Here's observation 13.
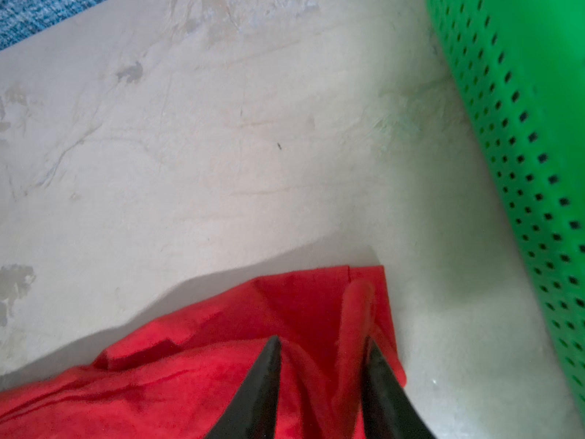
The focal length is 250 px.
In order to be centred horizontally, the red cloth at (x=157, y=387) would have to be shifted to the right.
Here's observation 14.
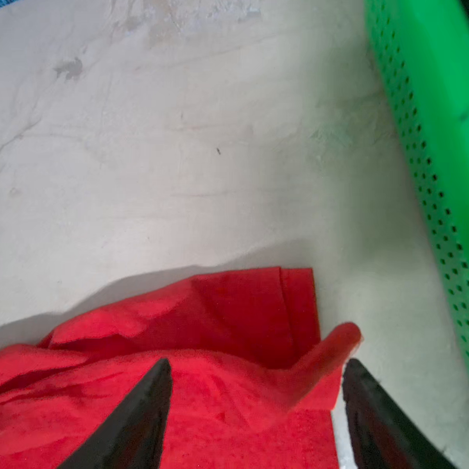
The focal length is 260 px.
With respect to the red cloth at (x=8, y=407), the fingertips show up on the right side of the frame.
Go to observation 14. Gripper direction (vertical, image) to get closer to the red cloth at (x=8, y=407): down.
